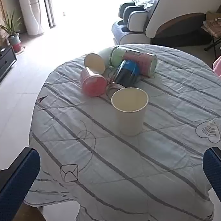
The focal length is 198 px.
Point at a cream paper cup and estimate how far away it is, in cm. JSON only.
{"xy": [130, 115], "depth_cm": 36.9}
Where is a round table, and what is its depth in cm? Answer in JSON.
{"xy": [156, 163], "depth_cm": 36.4}
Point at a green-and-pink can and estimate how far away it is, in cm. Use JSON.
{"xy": [136, 59], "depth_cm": 55.7}
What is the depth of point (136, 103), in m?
0.40
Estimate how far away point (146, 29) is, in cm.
191.5
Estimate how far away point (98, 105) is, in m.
0.50
